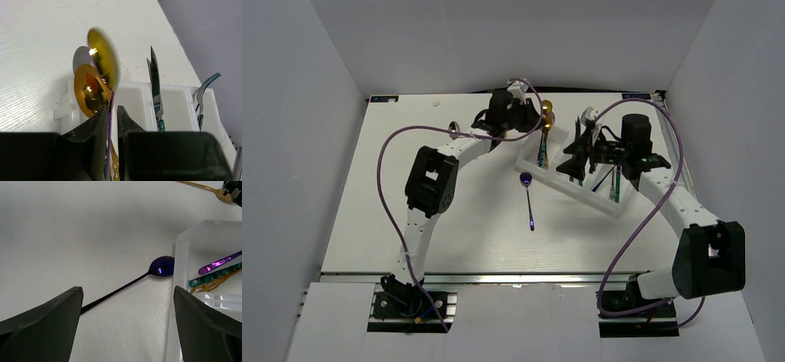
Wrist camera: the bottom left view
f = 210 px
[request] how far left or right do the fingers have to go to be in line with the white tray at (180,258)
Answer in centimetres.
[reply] Right: 7.5 centimetres
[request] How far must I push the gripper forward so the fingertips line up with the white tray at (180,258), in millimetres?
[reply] 140 millimetres
